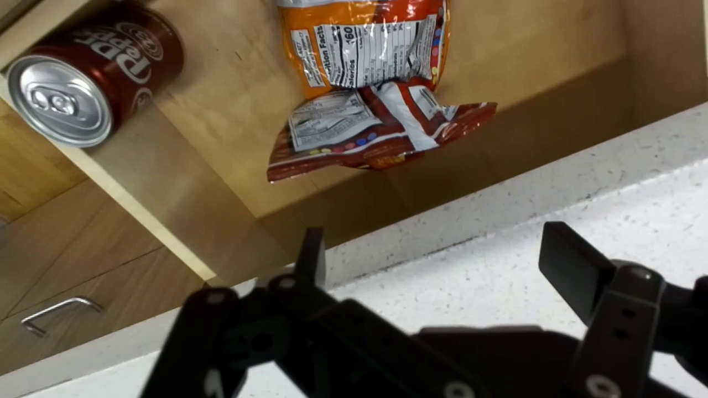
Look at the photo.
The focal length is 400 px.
closer to camera (pixel (636, 32) vs pixel (643, 321)):
pixel (643, 321)
pixel (642, 226) vs pixel (11, 150) closest:
pixel (642, 226)
farther item, pixel (290, 180) vs pixel (582, 325):
pixel (290, 180)
measured depth of pixel (326, 379) (meters):
0.09
